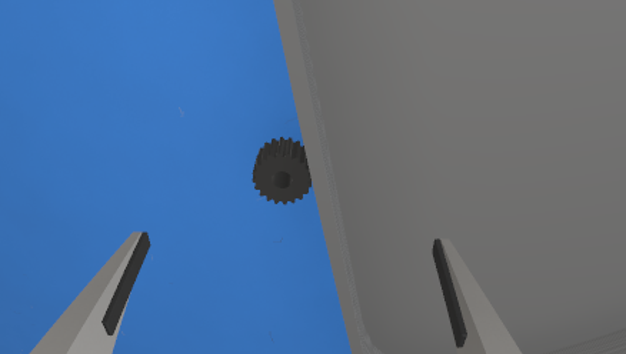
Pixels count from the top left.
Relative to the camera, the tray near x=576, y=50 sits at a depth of 14.3 cm.
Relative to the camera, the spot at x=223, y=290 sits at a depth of 20.6 cm.
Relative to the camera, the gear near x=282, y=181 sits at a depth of 16.5 cm.
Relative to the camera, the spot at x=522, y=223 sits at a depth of 18.1 cm.
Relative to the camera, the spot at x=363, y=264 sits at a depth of 19.2 cm.
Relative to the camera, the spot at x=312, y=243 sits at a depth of 19.0 cm.
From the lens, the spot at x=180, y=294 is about 20.9 cm away.
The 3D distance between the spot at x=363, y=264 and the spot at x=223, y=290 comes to 6.4 cm.
